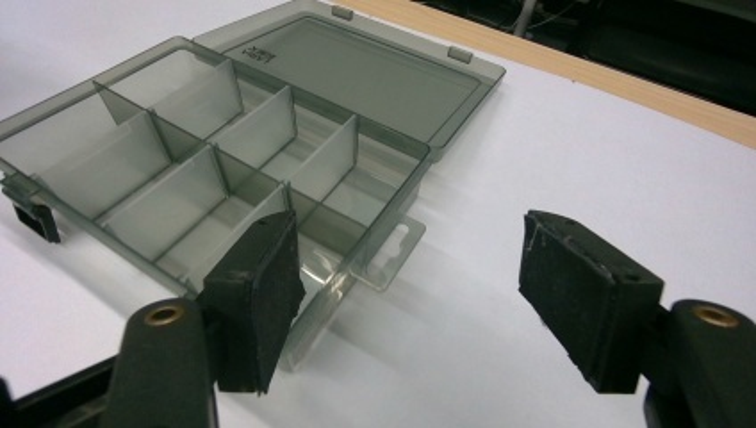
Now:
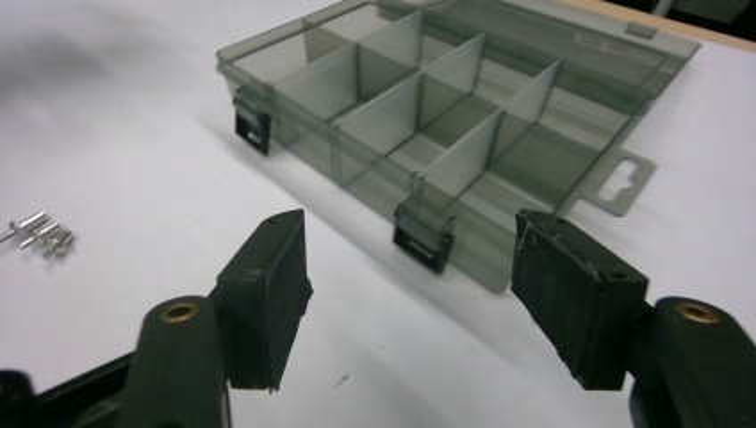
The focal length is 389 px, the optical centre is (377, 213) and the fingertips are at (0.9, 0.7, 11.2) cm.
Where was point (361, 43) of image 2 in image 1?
[155, 109]
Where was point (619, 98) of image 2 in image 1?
[412, 149]
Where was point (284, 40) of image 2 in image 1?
[71, 106]
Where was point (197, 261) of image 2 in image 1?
out of view
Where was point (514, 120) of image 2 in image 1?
[298, 194]
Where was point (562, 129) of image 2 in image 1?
[377, 172]
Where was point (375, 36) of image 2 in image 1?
[172, 98]
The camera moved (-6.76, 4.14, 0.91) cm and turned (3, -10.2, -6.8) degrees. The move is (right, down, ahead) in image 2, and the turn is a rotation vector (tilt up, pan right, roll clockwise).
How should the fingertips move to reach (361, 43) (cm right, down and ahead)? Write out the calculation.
Match in image 1: (155, 109)
Lens distortion: small
With the camera's turn undone = (155, 109) rotated by (-3, 10.2, 6.8) degrees = (252, 118)
Parallax in x = 252 - 361 = -109 px
Pixels from centre = 252 - 377 = -125 px
Depth = (focal length × move right - pixels from centre × move ahead) / parallax = (389 × (-6.76) - (-125) × 0.91) / (-109) = (-2629.64 - (-113.75)) / (-109) = -2515.89 / (-109) = 23.1 cm
Right of the camera = (x - centre x) × depth / focal length = (361 - 377) × 23.1 / 389 = -1.0 cm
Down from the camera = (y - centre y) × depth / focal length = (43 - 213) × 23.1 / 389 = -10.1 cm
From the fingertips = (right, down, depth) - fingertips = (-1.0, -10.1, 23.1) - (0.9, 0.7, 11.2) = (-1.9, -10.8, 11.9) cm
Between the fingers? no
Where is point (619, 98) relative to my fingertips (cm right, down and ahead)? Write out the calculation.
Match in image 1: (412, 149)
Lens distortion: small
With the camera's turn undone = (412, 149) rotated by (-3, 10.2, 6.8) degrees = (490, 177)
Parallax in x = 490 - 619 = -129 px
Pixels from centre = 490 - 377 = 113 px
Depth = (focal length × move right - pixels from centre × move ahead) / parallax = (389 × (-6.76) - 113 × 0.91) / (-129) = (-2629.64 - 102.83) / (-129) = -2732.47 / (-129) = 21.2 cm
Right of the camera = (x - centre x) × depth / focal length = (619 - 377) × 21.2 / 389 = 13.2 cm
Down from the camera = (y - centre y) × depth / focal length = (98 - 213) × 21.2 / 389 = -6.3 cm
From the fingertips = (right, down, depth) - fingertips = (13.2, -6.3, 21.2) - (0.9, 0.7, 11.2) = (12.3, -7.0, 10.0) cm
Between the fingers? no
